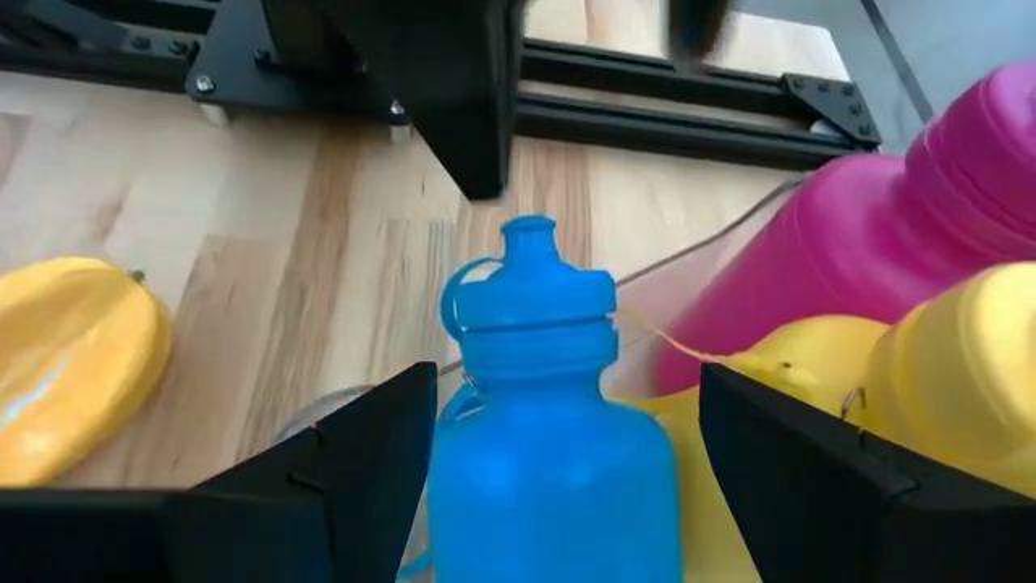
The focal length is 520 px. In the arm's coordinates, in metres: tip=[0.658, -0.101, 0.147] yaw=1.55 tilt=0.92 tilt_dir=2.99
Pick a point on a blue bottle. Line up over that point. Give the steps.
Blue bottle: pixel (551, 454)
Going straight down, the gripper lands at: (544, 418)
Offset right in the picture: about 0.001 m
Offset up in the picture: about -0.009 m
Picture right, in the arm's axes = (cos(yaw), sin(yaw)) = (cos(1.55), sin(1.55)) = (0.021, 1.000)
Picture up, in the arm's axes = (-sin(yaw), cos(yaw)) = (-1.000, 0.021)
Move = offset right * picture right + offset up * picture up = 0.001 * (0.021, 1.000) + (-0.009) * (-1.000, 0.021) = (0.009, 0.001) m
Target = tip + move = (0.658, -0.101) + (0.009, 0.001) = (0.667, -0.100) m
Length of the move = sqrt(0.009^2 + 0.001^2) = 0.009 m
Lined up already (within 0.02 m)? 0.009 < 0.02, so yes
